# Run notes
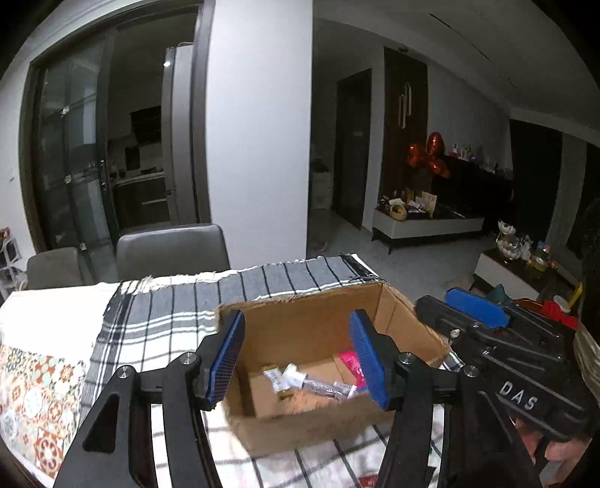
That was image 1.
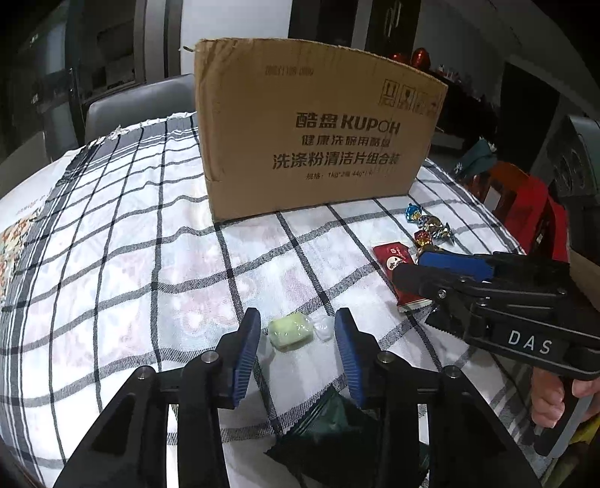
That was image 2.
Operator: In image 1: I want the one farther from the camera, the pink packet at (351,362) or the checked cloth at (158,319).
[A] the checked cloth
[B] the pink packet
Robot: A
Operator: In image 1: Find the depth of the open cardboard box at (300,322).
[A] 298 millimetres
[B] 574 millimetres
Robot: A
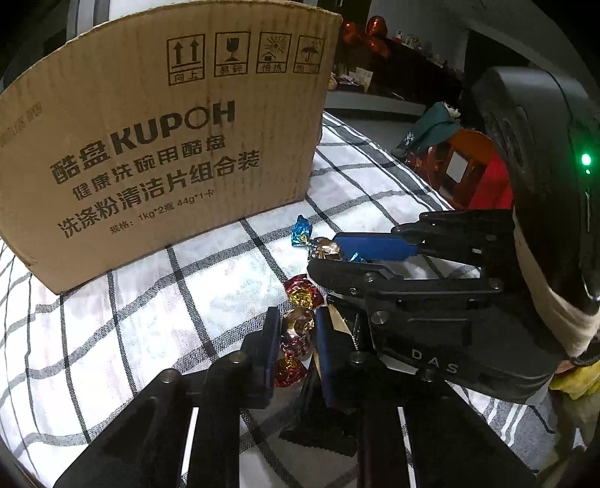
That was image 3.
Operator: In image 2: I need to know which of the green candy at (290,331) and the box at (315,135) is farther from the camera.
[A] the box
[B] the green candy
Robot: A
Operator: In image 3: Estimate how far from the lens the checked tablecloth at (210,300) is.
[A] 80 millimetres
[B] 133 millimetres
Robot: B
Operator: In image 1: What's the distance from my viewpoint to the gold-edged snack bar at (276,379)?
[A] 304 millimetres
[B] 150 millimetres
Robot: A
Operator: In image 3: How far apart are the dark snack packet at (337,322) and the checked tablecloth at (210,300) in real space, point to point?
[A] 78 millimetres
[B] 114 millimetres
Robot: A
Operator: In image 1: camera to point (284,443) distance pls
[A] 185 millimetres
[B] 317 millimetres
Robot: A
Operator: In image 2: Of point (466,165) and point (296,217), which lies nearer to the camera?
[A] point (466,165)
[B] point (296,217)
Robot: B
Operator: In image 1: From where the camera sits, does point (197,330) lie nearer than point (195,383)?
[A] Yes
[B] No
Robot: B
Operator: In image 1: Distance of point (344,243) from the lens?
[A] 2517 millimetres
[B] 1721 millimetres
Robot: A
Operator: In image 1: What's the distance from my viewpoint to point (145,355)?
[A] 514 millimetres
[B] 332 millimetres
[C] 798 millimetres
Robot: B
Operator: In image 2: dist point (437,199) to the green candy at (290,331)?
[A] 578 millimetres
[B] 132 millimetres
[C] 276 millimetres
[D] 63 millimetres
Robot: C
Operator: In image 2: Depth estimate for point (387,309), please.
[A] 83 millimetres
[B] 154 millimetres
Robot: B
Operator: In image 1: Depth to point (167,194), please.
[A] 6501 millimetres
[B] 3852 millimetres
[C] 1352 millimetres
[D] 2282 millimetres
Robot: C
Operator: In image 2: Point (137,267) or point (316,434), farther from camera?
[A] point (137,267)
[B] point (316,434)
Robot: A
